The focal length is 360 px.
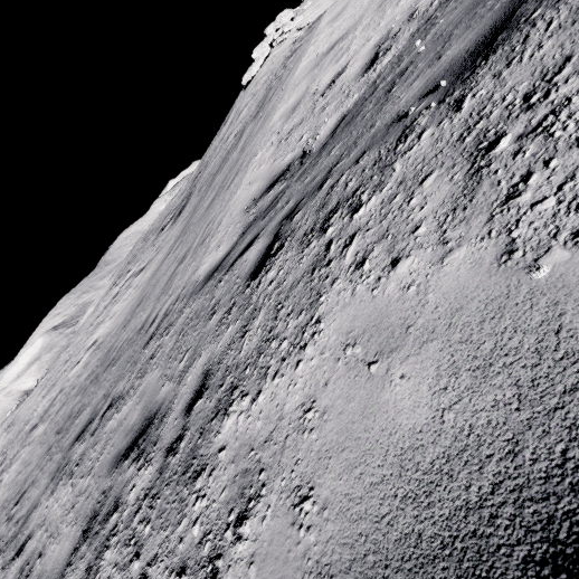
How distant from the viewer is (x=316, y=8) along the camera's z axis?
25.2 m

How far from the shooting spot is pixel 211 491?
1.91m

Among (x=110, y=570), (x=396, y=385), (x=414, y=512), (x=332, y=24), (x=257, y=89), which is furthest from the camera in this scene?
(x=257, y=89)

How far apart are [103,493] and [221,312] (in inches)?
89.0

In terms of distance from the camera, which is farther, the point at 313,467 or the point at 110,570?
the point at 110,570

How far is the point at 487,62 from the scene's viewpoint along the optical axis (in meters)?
1.95

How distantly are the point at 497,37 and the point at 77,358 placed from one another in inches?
822

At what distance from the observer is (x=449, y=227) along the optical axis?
1.46 meters

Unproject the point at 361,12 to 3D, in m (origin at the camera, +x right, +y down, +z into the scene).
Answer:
(1.61, -6.03, 8.25)

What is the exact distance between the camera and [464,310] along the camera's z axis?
118 centimetres

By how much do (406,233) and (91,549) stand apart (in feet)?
12.0

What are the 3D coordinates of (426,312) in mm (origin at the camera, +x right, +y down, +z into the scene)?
(519, 90, 1317)

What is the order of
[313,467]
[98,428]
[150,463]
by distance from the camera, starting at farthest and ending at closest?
[98,428], [150,463], [313,467]

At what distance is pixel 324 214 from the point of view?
8.99ft

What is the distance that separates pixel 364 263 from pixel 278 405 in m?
0.86

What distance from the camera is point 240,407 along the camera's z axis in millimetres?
2151

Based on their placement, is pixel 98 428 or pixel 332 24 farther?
pixel 332 24

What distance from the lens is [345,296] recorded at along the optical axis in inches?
72.4

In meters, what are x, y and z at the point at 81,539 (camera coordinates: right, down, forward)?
(-2.04, 2.46, 3.46)

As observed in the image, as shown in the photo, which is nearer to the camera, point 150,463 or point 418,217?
point 418,217

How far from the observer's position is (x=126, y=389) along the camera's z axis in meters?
5.73

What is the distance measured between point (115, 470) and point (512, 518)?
13.4 feet

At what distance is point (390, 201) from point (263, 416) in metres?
1.36
